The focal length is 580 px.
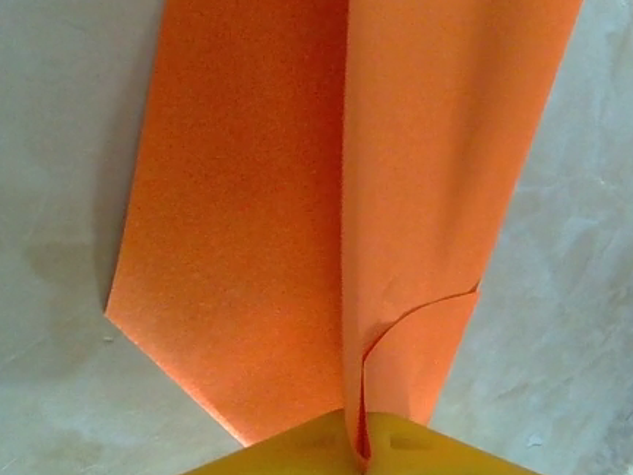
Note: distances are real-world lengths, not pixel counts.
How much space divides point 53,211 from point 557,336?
0.586ft

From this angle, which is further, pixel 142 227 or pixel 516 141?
pixel 516 141

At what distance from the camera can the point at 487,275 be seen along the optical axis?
0.516 ft

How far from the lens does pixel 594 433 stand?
281 millimetres

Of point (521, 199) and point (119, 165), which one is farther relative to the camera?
point (521, 199)

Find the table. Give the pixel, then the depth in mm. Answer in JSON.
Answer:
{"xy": [18, 94], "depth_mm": 74}

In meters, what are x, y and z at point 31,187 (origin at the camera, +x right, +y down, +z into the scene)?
(-0.038, -0.007, 0.080)

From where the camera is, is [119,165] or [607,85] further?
[607,85]

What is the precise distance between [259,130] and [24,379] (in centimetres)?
5.3

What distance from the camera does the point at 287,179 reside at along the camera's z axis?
10.0cm

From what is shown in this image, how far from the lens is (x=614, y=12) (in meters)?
0.141

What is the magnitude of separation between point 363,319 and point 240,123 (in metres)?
0.052

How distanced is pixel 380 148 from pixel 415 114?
1.0 centimetres

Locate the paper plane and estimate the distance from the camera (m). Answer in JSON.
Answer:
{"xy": [405, 94], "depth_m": 0.106}

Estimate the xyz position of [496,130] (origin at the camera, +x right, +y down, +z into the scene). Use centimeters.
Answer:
(4.1, -2.4, 12.7)

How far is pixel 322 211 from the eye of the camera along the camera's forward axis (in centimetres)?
10.6

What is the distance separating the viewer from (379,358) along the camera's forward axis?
131 millimetres

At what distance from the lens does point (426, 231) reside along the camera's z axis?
0.124 m

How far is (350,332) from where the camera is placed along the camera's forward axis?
12.1 centimetres
